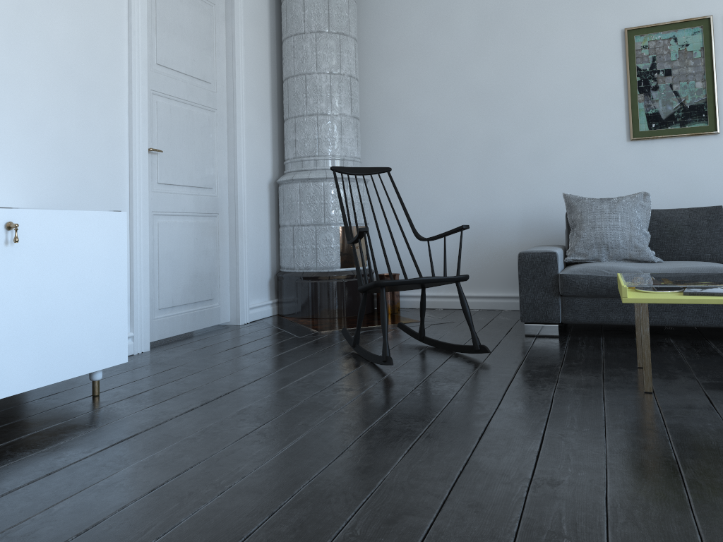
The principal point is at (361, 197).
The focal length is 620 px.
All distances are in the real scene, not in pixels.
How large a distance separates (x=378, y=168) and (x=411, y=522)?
253cm

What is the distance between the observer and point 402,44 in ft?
16.7

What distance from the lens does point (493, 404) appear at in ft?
7.18

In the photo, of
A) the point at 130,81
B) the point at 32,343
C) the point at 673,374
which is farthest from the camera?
the point at 130,81

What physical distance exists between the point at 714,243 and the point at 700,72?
1247 mm

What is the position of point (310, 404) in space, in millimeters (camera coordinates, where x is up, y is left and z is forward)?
(-754, 186, 2263)

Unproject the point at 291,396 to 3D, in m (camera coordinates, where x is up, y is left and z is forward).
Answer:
(-0.76, 0.27, 2.37)

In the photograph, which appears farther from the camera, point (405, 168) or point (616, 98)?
point (405, 168)

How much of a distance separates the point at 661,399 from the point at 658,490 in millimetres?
838

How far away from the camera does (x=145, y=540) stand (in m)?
1.28

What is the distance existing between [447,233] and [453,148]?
5.88 feet

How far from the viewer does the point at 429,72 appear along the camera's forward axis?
500cm

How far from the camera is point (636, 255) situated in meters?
3.74

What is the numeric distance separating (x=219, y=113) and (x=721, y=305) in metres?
3.25

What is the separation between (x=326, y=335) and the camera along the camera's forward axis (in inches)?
148

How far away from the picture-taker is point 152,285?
3586 mm

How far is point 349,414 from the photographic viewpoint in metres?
2.12

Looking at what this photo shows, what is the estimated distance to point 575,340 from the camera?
3366mm

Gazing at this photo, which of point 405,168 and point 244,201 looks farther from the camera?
point 405,168

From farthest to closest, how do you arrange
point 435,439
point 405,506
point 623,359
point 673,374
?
point 623,359 → point 673,374 → point 435,439 → point 405,506

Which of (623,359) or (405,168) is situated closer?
(623,359)

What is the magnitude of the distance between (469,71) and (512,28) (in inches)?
17.8

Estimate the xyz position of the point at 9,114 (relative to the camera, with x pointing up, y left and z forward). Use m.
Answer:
(0.36, 1.53, 2.70)
